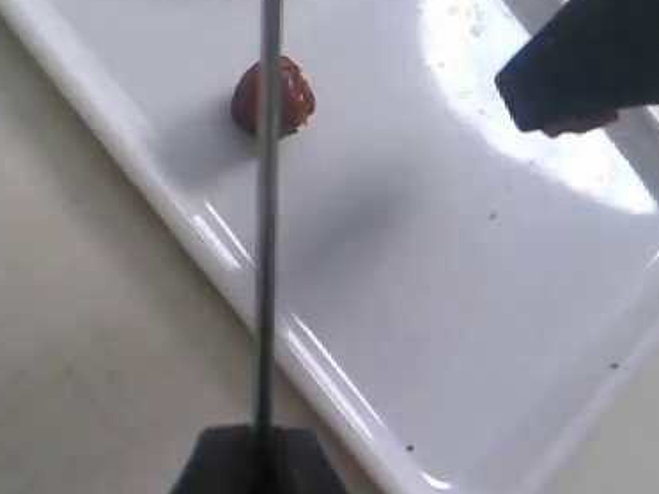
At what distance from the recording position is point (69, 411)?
24.6 cm

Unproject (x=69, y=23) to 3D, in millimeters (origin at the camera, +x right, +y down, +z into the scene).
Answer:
(-83, -72, 276)

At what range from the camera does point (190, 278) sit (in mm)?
273

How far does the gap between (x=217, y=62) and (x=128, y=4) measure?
0.035 meters

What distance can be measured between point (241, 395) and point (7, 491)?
7.4cm

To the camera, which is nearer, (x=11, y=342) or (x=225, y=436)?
(x=225, y=436)

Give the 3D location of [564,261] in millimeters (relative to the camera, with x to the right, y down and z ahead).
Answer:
(88, 5, 338)

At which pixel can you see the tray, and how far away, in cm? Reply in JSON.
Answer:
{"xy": [473, 335], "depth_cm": 31.2}

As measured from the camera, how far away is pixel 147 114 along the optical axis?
0.279m

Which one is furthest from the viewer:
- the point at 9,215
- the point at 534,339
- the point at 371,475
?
the point at 534,339

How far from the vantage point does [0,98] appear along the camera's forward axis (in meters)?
0.262

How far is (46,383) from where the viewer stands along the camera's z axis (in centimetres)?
24.5

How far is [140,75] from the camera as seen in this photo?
0.926 feet

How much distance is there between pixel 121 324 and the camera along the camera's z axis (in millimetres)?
259

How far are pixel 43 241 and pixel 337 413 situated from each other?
0.343 ft

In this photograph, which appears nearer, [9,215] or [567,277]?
[9,215]

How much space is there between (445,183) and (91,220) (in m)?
0.131

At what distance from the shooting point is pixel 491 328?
31.6 cm

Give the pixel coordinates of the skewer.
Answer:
[268,231]
